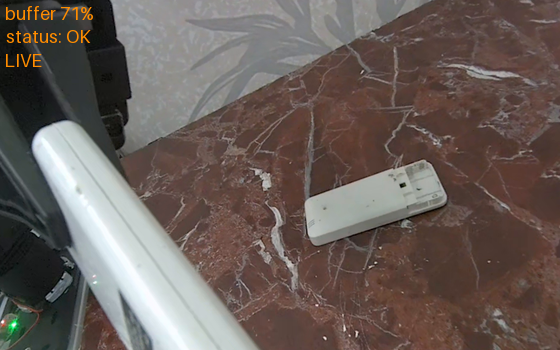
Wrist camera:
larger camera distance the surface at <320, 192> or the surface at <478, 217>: the surface at <320, 192>
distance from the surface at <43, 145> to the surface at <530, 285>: 312 mm
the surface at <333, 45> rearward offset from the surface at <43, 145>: 627 mm
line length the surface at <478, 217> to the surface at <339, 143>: 190 mm
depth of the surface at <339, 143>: 494 mm
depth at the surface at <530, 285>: 288 mm
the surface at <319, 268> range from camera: 373 mm
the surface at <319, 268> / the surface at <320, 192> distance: 96 mm
